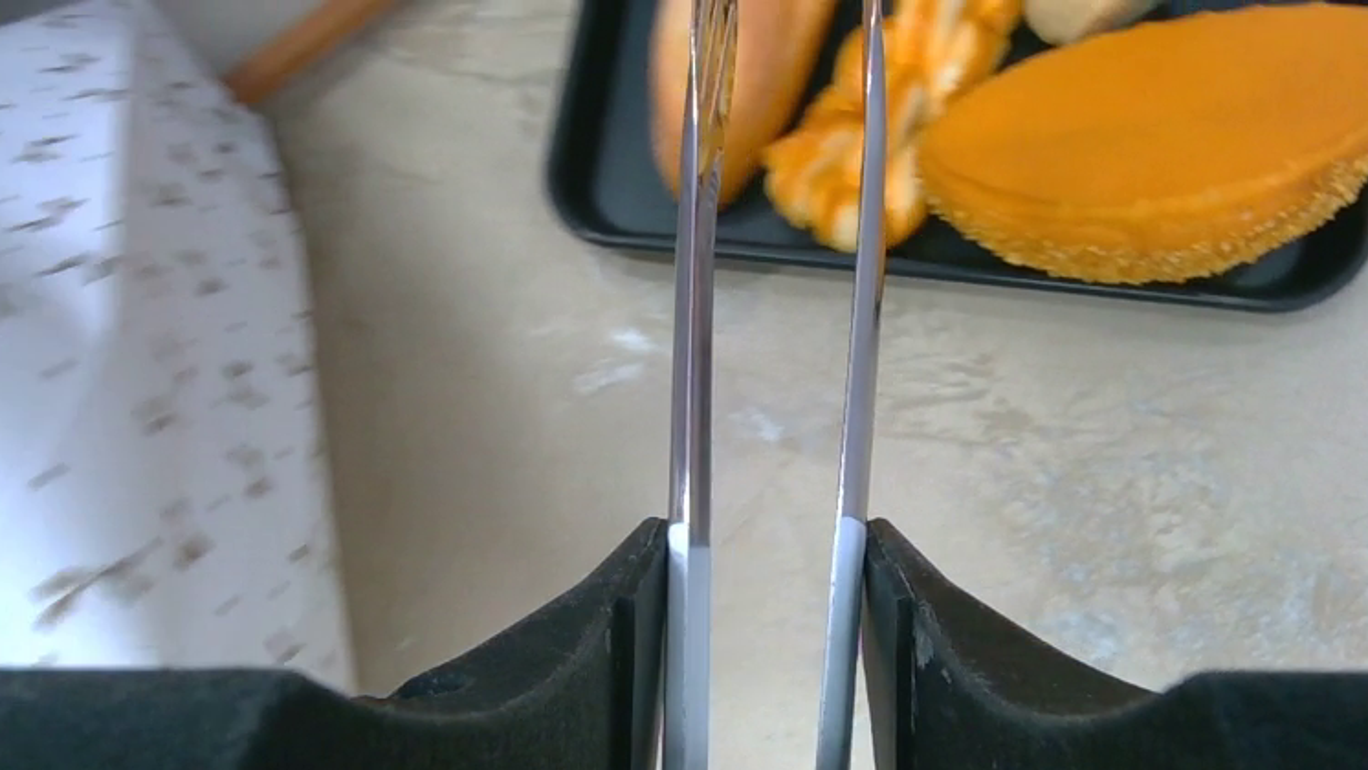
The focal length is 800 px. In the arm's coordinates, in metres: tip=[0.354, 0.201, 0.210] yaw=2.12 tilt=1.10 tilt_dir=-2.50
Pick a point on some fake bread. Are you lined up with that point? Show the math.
Fake bread: pixel (1158, 151)
Going straight down, the gripper lands at: (860, 576)
Error right in the picture ~ 0.114 m
Error up in the picture ~ 0.141 m
Picture right, in the arm's axes = (cos(yaw), sin(yaw)) = (cos(2.12), sin(2.12)) = (-0.522, 0.853)
Picture up, in the arm's axes = (-sin(yaw), cos(yaw)) = (-0.853, -0.522)
Move = error right * picture right + error up * picture up = 0.114 * (-0.522, 0.853) + 0.141 * (-0.853, -0.522) = (-0.180, 0.024) m
New position = tip + move = (0.354, 0.201) + (-0.180, 0.024) = (0.174, 0.225) m
Length of the move = sqrt((-0.180)**2 + 0.024**2) = 0.182 m
Lined up (within 0.02 m)? 0.182 >= 0.02, so no
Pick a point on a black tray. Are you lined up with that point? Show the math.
Black tray: pixel (613, 200)
Going straight down, the gripper lands at: (860, 576)
Error right in the picture ~ -0.110 m
Error up in the picture ~ 0.176 m
Picture right, in the arm's axes = (cos(yaw), sin(yaw)) = (cos(2.12), sin(2.12)) = (-0.522, 0.853)
Picture up, in the arm's axes = (-sin(yaw), cos(yaw)) = (-0.853, -0.522)
Move = error right * picture right + error up * picture up = -0.110 * (-0.522, 0.853) + 0.176 * (-0.853, -0.522) = (-0.093, -0.186) m
New position = tip + move = (0.354, 0.201) + (-0.093, -0.186) = (0.261, 0.015) m
Length of the move = sqrt((-0.093)**2 + (-0.186)**2) = 0.208 m
Lined up (within 0.02 m)? 0.208 >= 0.02, so no
